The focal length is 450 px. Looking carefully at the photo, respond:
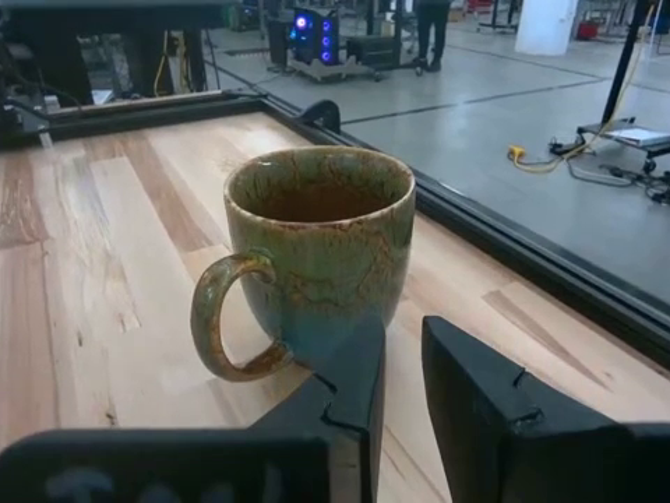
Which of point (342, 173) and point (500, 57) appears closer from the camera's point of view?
point (342, 173)

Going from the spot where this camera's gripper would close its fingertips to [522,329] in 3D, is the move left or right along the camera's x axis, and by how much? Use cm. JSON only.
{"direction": "right", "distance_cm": 11.4}

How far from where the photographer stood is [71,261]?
384 millimetres

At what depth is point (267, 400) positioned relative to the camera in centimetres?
25.8

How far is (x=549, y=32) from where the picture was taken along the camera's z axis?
18.099 ft

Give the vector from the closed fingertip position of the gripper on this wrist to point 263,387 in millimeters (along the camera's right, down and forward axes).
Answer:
(-58, 60, 158)

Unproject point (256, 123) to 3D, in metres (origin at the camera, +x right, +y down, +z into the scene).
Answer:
(-0.121, -0.197, 0.708)

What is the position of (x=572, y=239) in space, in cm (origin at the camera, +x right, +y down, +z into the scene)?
(117.9, -5.9, 217.1)

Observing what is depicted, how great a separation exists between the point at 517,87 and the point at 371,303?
526.4cm

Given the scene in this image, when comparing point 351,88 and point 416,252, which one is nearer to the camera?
point 416,252

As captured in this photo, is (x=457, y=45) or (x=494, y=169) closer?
(x=494, y=169)

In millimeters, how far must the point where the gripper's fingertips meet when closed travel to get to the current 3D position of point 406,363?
184

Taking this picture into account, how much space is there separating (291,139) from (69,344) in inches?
16.60

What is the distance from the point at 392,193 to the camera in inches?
10.27

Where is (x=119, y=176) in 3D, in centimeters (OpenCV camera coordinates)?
(-24.7, -8.6, 53.3)

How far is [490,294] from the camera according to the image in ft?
1.116

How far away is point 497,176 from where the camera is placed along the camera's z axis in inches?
111.81

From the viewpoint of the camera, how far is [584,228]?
7.431 feet

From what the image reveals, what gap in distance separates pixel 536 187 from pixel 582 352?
8.753 ft

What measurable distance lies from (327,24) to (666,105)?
129.73 inches

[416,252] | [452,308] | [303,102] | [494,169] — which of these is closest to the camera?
[452,308]

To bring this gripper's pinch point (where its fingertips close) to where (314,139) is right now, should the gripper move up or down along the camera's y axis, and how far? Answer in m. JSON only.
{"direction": "up", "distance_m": 0.175}

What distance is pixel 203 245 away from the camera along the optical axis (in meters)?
0.406

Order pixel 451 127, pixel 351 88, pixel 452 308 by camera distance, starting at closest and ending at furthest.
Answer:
pixel 452 308 < pixel 451 127 < pixel 351 88

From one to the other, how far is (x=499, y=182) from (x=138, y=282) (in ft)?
8.960

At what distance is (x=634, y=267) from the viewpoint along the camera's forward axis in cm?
195.6

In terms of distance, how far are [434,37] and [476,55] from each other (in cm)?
77.4
